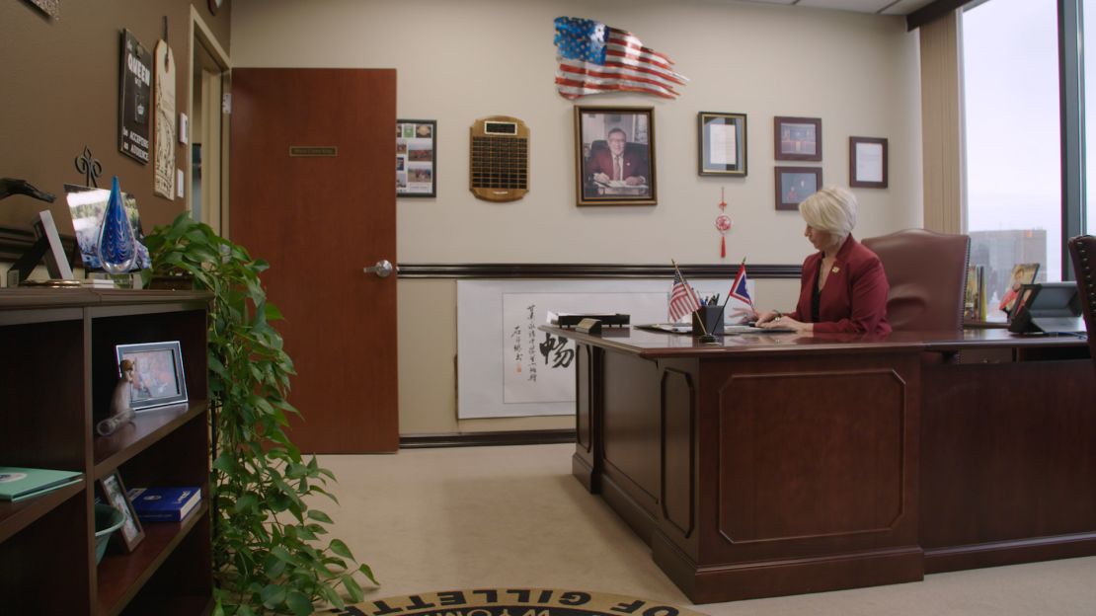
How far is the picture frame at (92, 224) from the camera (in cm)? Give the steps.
Opposite edges: (107, 189), (107, 271)
True size ≈ 19.6 cm
Size in the image = 271 - 189 = 82 px
Focal length ≈ 710 px
Distance = focal length × true size / size in the image = 710 × 19.6 / 82 = 169.7 cm
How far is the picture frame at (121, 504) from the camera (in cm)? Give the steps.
Opposite edges: (105, 475), (136, 547)
True size ≈ 16.1 cm
Size in the image = √((136 - 105)² + (547 - 475)²) = 78 px
Distance = focal length × true size / size in the image = 710 × 16.1 / 78 = 146.6 cm
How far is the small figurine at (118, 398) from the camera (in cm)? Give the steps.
Opposite edges: (132, 360), (103, 436)
True size ≈ 17.3 cm
Size in the image = √((132 - 103)² + (436 - 360)²) = 81 px
Distance = focal length × true size / size in the image = 710 × 17.3 / 81 = 151.6 cm
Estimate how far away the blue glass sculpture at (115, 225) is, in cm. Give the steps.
Opposite edges: (117, 176), (117, 274)
True size ≈ 21.6 cm
Size in the image = 274 - 176 = 98 px
Distance = focal length × true size / size in the image = 710 × 21.6 / 98 = 156.5 cm
